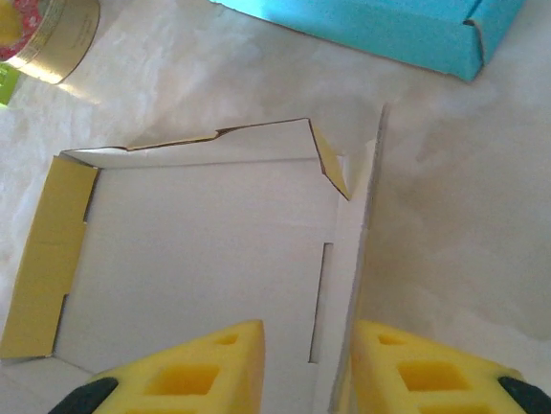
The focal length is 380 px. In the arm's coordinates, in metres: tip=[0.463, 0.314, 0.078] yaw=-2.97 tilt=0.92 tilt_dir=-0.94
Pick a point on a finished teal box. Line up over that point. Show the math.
Finished teal box: at (436, 15)
Spot straight below the gripper: (389, 336)
Error right in the image ≈ 0.038 m
Error up in the image ≈ 0.110 m
Image right, in the arm's axes = (cos(yaw), sin(yaw)) = (cos(-2.97), sin(-2.97)) = (-0.985, -0.171)
Image up, in the arm's axes = (-sin(yaw), cos(yaw)) = (0.171, -0.985)
Move = error right × image right + error up × image up = 0.038 × (-0.985, -0.171) + 0.110 × (0.171, -0.985) = (-0.019, -0.115) m
New position = tip + move = (0.463, 0.314) + (-0.019, -0.115) = (0.444, 0.199) m
Distance to move = √((-0.019)² + (-0.115)²) = 0.117 m
Lined up before moving (within 0.02 m)? 0.117 ≥ 0.02, so no
